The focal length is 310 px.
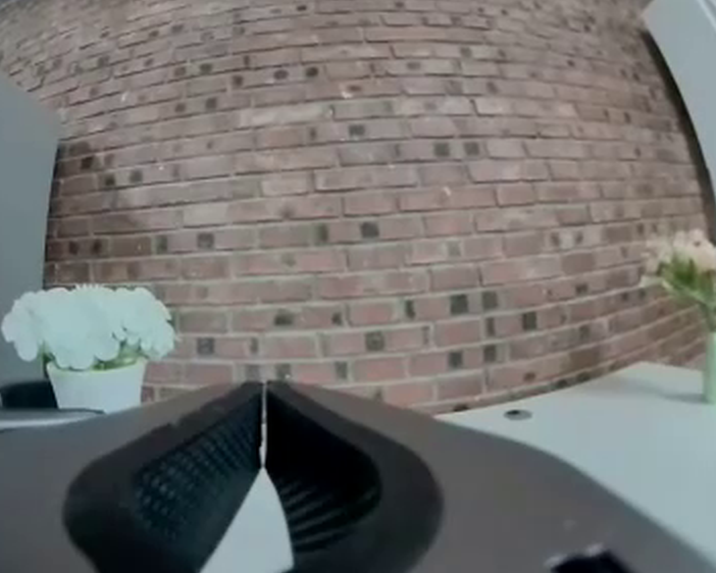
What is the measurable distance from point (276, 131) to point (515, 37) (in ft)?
2.584

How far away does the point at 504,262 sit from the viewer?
72.0 centimetres

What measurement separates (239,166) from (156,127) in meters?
0.259

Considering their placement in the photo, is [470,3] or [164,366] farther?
[470,3]

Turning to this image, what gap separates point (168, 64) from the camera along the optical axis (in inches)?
22.80

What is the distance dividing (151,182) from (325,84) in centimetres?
49.3

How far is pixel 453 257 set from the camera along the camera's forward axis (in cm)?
70.0

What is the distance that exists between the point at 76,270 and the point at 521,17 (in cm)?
149.9

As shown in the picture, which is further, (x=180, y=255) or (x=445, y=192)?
(x=445, y=192)

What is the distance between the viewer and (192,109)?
0.596 m

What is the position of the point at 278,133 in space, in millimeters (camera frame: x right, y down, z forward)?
(-171, -350, 634)

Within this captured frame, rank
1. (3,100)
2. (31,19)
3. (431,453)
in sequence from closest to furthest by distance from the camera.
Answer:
(431,453), (3,100), (31,19)

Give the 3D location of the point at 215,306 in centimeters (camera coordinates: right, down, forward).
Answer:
(-30.0, 5.2, 61.8)

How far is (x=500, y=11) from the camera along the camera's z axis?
742mm

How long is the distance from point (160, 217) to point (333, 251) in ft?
1.335

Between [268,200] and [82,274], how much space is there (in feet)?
1.649

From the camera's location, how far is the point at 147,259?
1.933ft

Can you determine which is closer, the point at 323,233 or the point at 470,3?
the point at 323,233

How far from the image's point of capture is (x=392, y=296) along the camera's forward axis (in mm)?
678

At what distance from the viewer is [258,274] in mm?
632

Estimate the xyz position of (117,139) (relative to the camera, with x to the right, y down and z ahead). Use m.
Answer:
(-0.599, -0.362, 0.563)

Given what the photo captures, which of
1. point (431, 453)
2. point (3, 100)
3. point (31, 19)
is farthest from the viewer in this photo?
point (31, 19)

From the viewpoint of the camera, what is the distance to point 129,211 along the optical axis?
22.72 inches
